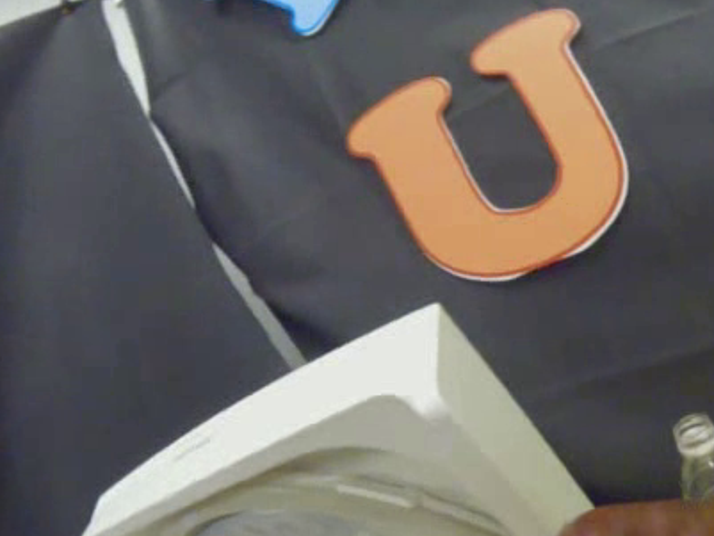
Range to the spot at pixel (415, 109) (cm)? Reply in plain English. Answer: Measured from the camera, the spot at pixel (415, 109) is 66.0 cm away.
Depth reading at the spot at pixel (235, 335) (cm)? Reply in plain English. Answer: Looking through the camera, the spot at pixel (235, 335) is about 78.8 cm away.
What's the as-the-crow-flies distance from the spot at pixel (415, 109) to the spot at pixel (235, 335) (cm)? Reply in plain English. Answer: The 3D distance between the spot at pixel (415, 109) and the spot at pixel (235, 335) comes to 40.4 cm.
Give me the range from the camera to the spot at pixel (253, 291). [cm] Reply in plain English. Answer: The depth of the spot at pixel (253, 291) is 80.6 cm.
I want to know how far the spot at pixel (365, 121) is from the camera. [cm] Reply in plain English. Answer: The z-distance from the camera to the spot at pixel (365, 121) is 69.0 cm.
